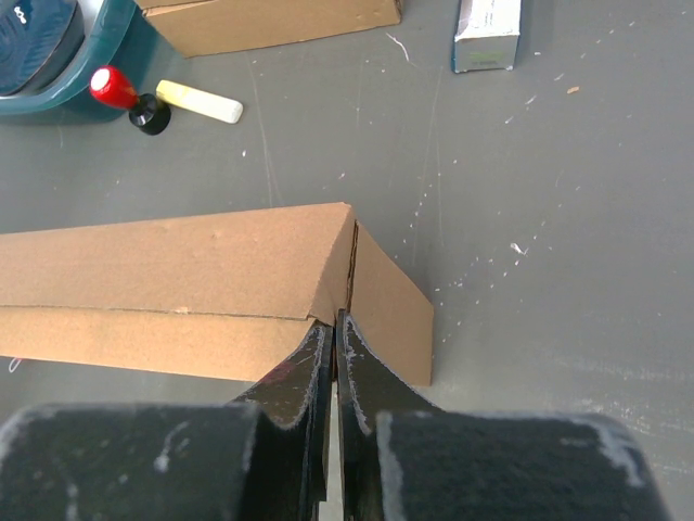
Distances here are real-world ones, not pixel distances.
range the spot at [230, 33] to the spot at [139, 144]: 6.4in.
range the spot at [624, 335] to the spot at [653, 499]: 11.7in.
range the spot at [648, 199] to the spot at [280, 245]: 10.6in.
the spot at [624, 335] depth (from camera): 10.9in.
nearer the camera, the spot at [230, 33] or the spot at [648, 199]: The spot at [648, 199].
